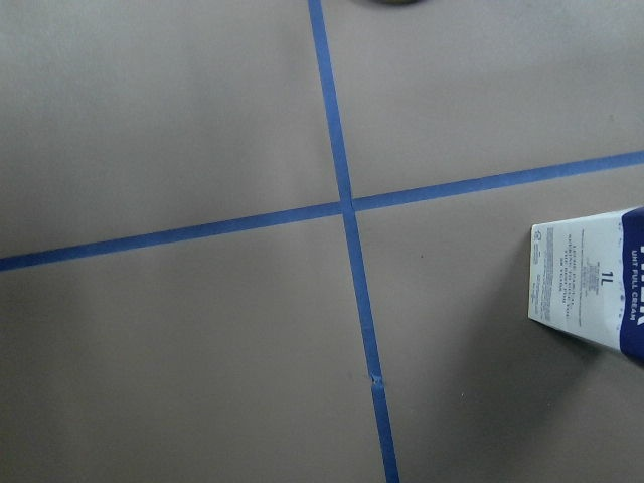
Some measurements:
[INFO] point (448, 424) range from camera: 35.3 cm
[INFO] camera range to point (47, 229): 36.0 cm
[INFO] depth of point (642, 155): 34.7 cm
